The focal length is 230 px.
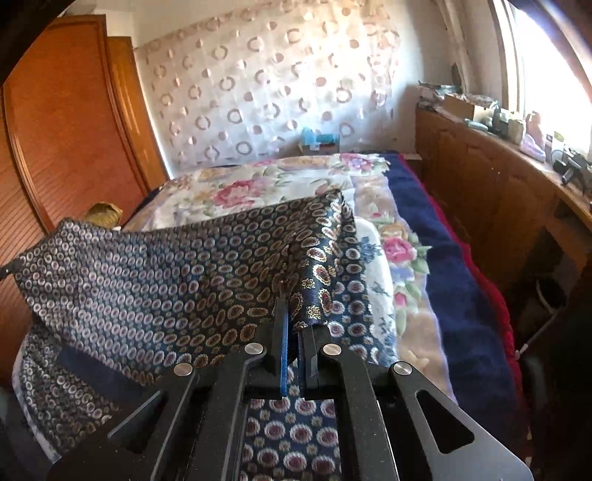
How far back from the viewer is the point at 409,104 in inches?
56.72

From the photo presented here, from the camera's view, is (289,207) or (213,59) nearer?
(289,207)

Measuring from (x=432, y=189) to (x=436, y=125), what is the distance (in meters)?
0.514

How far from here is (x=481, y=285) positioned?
422 millimetres

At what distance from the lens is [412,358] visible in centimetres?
36.2

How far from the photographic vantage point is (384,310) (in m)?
0.187

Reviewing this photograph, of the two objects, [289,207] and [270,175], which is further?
[270,175]

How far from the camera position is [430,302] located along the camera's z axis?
1.464 feet

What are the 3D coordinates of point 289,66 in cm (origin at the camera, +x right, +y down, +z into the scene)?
(-0.3, -139.4, 137.7)

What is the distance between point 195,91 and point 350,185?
1.622 meters

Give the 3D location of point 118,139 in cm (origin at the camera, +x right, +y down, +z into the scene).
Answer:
(-96.2, -59.2, 90.1)

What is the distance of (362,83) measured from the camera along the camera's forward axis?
138.5cm

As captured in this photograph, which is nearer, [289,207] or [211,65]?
[289,207]

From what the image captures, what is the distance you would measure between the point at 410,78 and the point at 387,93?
0.267 m

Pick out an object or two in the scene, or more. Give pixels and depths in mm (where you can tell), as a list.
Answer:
- navy blanket [444, 281]: 475 mm
- cloth [167, 281]
- wooden cabinet [500, 207]

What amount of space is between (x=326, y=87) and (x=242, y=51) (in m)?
0.750

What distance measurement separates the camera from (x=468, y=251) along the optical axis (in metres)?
0.522

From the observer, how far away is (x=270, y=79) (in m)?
1.456
